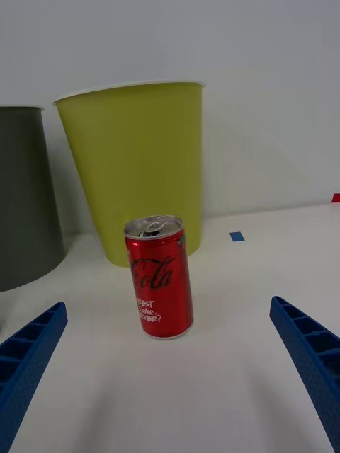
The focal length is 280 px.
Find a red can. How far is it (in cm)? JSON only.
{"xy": [159, 276], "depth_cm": 22.6}
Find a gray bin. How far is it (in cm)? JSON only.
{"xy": [23, 199], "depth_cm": 35.9}
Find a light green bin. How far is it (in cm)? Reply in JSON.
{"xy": [135, 168], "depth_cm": 33.1}
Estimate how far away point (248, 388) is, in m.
0.201
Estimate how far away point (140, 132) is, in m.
0.312
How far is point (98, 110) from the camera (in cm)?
30.2
